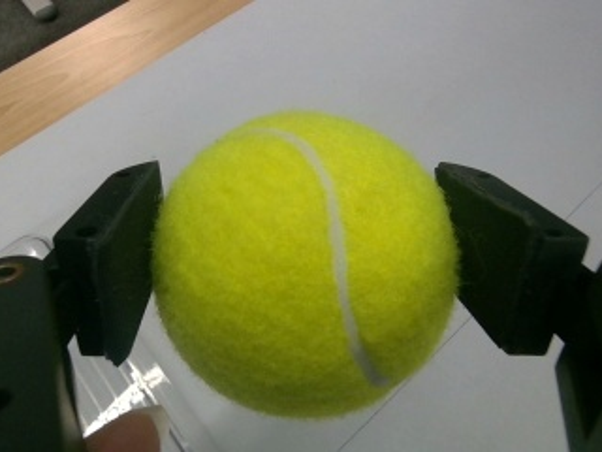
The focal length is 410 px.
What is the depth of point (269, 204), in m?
0.081
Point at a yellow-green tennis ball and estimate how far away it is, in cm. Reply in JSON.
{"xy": [305, 245], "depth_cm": 7.7}
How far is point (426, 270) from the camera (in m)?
0.083
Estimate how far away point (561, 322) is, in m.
0.079
